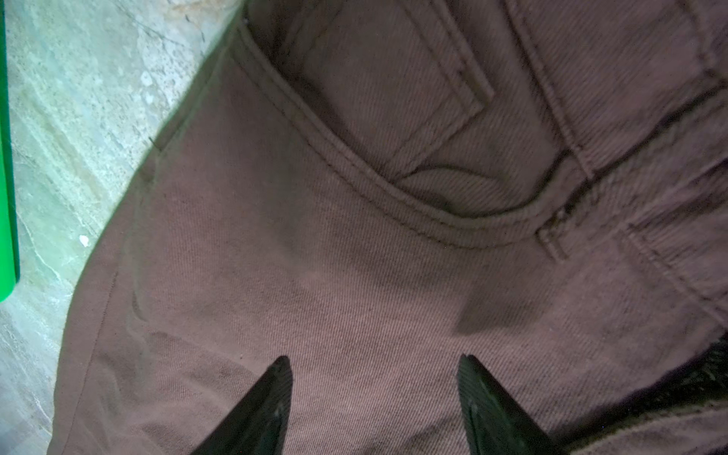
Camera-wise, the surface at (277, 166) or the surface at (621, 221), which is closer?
the surface at (621, 221)
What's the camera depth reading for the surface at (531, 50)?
2.8 inches
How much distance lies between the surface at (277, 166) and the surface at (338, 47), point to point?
1.8 inches
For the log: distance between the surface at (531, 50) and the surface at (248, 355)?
6.9 inches
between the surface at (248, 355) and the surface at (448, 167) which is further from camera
the surface at (248, 355)
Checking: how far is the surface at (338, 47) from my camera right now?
3.3 inches
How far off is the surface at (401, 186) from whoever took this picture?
3.6 inches
